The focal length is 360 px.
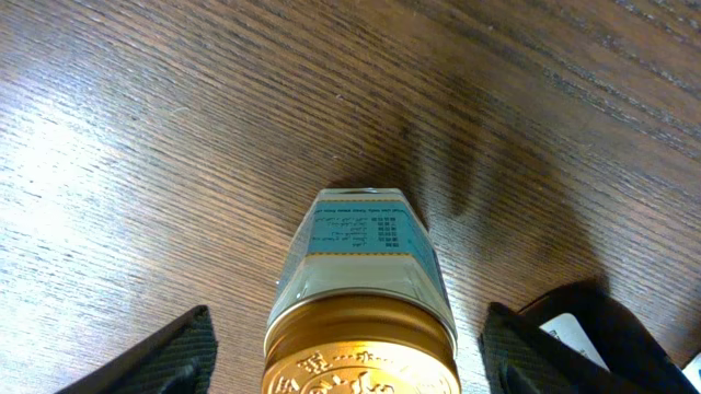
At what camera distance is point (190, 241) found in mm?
115

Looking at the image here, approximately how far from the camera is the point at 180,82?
0.089 metres

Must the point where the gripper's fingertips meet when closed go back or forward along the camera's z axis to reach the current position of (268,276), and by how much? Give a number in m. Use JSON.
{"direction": "forward", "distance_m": 0.026}

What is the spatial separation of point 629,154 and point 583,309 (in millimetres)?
49

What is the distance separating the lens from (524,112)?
9.0cm

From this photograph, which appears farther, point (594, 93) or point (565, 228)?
point (565, 228)

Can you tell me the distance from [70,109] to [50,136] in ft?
0.038

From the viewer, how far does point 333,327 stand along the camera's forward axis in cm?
7.1

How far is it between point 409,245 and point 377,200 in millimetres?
17

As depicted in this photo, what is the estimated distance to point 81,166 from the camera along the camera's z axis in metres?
0.102

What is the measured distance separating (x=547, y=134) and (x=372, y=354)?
0.231ft

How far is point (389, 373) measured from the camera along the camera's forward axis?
2.73 inches

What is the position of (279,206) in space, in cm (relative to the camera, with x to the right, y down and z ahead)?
(-2.2, 0.2, 10.7)

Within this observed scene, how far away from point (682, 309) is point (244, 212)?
0.153 m

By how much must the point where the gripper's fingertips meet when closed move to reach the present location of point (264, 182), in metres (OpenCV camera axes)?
(-0.024, -0.038, 0.008)

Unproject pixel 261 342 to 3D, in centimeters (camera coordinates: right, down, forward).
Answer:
(-3.6, 5.7, 14.0)

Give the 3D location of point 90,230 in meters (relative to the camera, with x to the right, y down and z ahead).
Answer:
(-0.085, 0.010, 0.114)

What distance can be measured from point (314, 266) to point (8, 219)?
0.106 m

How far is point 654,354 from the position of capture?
3.70 inches

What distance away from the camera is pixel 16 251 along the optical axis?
0.120 meters

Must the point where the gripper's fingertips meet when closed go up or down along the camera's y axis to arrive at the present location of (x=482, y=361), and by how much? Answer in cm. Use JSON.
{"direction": "down", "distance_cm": 3.2}

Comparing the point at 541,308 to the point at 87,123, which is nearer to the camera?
the point at 87,123

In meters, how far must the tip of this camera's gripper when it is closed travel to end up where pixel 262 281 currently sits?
0.041

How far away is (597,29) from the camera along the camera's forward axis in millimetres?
80

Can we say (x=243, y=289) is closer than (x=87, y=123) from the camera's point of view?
No
